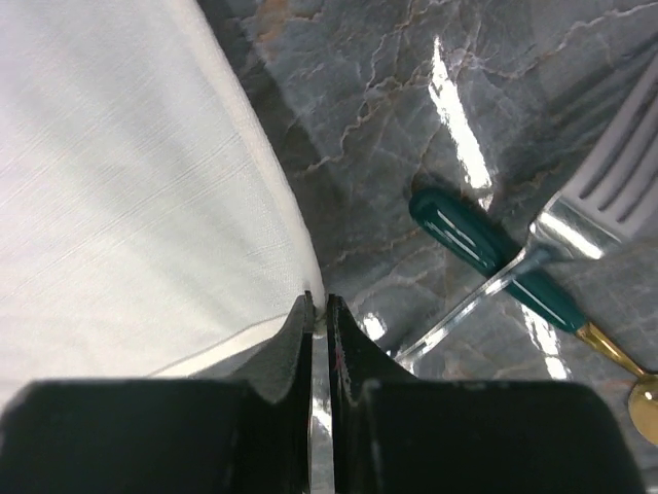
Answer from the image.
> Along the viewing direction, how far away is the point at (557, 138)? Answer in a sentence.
In this image, the depth of the point at (557, 138) is roughly 124 mm.
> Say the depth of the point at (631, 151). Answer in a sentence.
Measured from the camera, the point at (631, 151) is 106 mm away.
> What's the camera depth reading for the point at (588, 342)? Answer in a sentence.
The camera sees the point at (588, 342) at a depth of 161 mm.
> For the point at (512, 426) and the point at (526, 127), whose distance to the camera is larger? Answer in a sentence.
Between the point at (512, 426) and the point at (526, 127), the more distant from the lens is the point at (526, 127).
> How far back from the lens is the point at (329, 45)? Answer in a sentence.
By my estimate, the point at (329, 45) is 116 mm from the camera.
